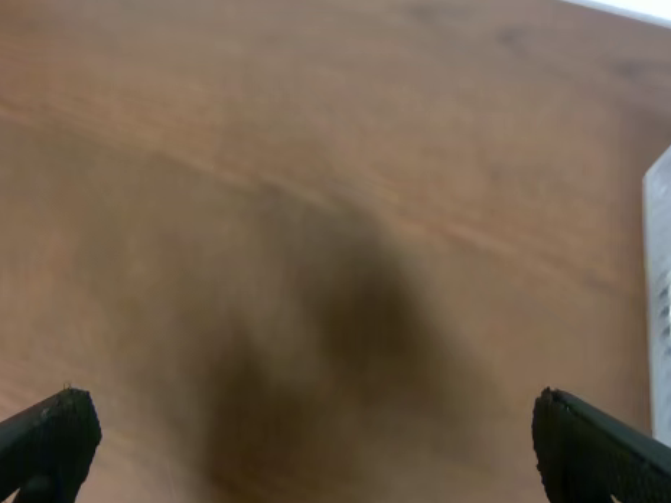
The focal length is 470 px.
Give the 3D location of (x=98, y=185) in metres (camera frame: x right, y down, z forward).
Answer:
(-0.153, -0.043, 0.294)

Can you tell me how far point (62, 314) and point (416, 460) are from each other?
8.01 inches

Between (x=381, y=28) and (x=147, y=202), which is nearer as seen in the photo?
(x=147, y=202)

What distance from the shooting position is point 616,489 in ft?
0.232

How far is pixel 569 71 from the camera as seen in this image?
1.402 ft

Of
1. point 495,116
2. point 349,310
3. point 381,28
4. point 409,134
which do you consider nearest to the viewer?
point 349,310

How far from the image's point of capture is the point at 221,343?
0.254 metres

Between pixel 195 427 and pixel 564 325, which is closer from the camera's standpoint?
pixel 195 427

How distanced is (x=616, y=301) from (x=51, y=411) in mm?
323

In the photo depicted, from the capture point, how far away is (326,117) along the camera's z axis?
0.355 metres

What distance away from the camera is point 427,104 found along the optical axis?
0.378m

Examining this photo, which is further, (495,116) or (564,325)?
(495,116)

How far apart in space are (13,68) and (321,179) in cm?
24.7

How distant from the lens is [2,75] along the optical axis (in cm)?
33.0

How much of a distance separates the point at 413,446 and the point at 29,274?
23.2 cm

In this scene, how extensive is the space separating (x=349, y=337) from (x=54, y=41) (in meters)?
0.329

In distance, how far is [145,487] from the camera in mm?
214

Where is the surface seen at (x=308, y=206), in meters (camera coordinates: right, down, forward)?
(-0.018, -0.029, 0.309)

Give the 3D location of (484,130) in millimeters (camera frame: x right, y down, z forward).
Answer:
(115, -94, 371)

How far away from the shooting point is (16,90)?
0.325 metres

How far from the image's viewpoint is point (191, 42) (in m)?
0.377

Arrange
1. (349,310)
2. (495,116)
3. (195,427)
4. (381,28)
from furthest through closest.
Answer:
1. (381,28)
2. (495,116)
3. (349,310)
4. (195,427)

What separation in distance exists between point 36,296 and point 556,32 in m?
0.490
